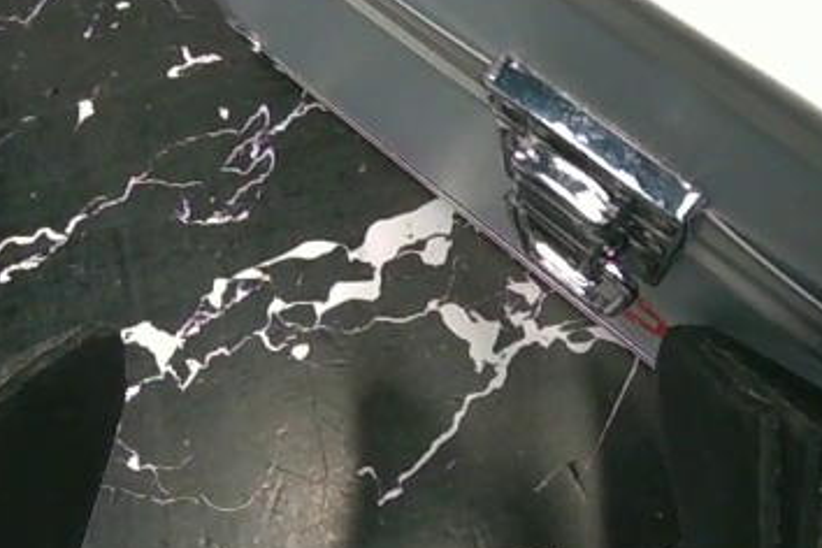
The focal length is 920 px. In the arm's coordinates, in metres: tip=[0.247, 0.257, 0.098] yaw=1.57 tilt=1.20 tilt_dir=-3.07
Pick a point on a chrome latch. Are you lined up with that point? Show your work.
Chrome latch: at (600, 214)
Going straight down, the gripper lands at: (452, 405)
Error right in the picture ≈ 0.034 m
Error up in the picture ≈ 0.009 m
Picture right, in the arm's axes = (cos(yaw), sin(yaw)) = (cos(1.57), sin(1.57)) = (0.001, 1.000)
Picture up, in the arm's axes = (-sin(yaw), cos(yaw)) = (-1.000, 0.001)
Move = error right × picture right + error up × picture up = 0.034 × (0.001, 1.000) + 0.009 × (-1.000, 0.001) = (-0.009, 0.034) m
Target = tip + move = (0.247, 0.257) + (-0.009, 0.034) = (0.238, 0.291) m
Length of the move = √((-0.009)² + 0.034²) = 0.035 m
Lined up (within 0.02 m)? 0.035 ≥ 0.02, so no
